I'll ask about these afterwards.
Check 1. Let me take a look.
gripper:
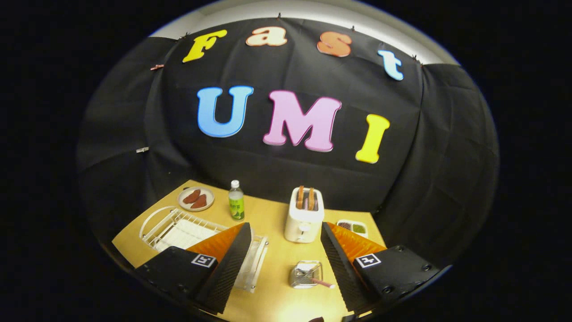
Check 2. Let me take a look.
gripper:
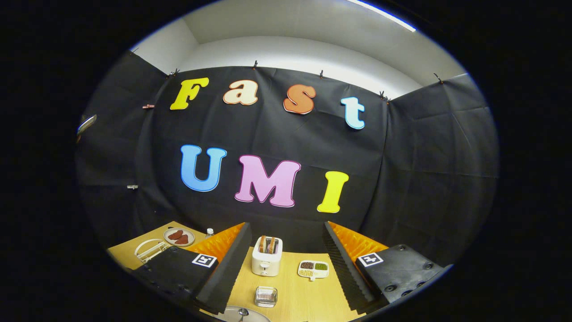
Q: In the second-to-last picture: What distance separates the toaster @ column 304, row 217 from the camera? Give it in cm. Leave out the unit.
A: 42.5
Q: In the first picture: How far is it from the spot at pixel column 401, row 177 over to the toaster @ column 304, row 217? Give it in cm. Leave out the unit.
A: 78.5
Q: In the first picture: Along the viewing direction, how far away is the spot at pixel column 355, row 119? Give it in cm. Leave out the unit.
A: 64.9
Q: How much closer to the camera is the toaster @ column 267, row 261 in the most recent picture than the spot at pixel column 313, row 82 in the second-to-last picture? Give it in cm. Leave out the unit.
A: 14.3
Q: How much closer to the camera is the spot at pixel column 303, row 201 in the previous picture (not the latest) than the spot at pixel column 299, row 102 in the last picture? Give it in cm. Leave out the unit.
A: 33.3
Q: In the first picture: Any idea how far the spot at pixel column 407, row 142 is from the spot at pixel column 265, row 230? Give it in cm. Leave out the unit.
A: 97.5
